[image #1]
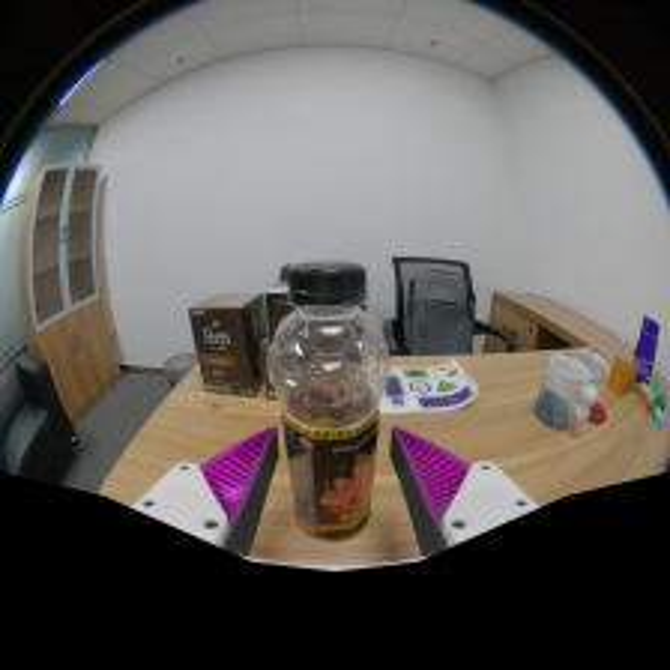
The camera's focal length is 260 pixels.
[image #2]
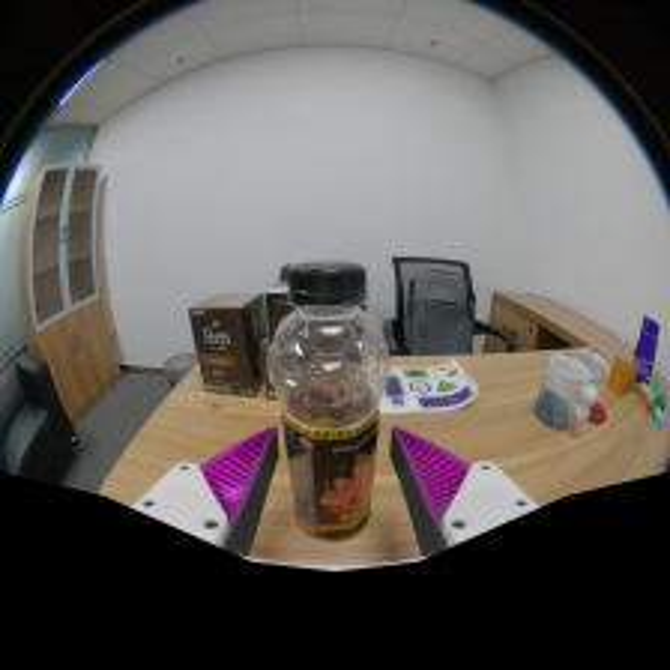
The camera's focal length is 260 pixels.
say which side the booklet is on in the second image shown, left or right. Right.
